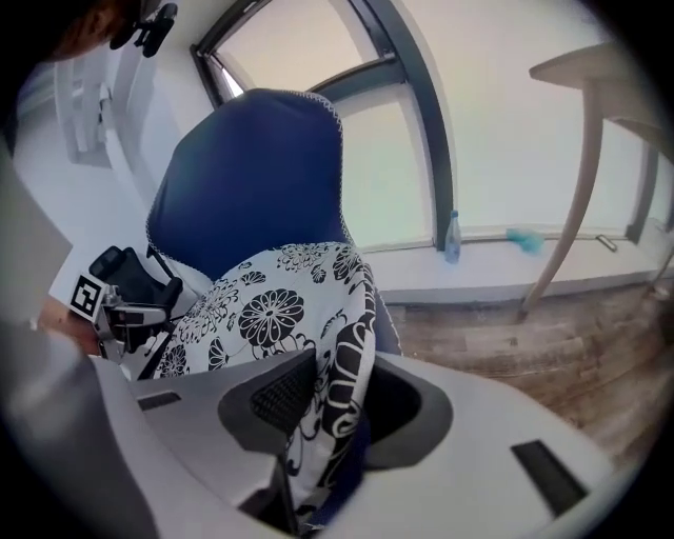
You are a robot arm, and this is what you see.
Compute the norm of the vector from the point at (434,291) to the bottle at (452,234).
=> 24.2 cm
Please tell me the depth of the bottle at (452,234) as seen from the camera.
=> 55.4 cm
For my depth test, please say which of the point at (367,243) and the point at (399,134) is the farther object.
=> The point at (367,243)
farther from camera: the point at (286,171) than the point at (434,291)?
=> No
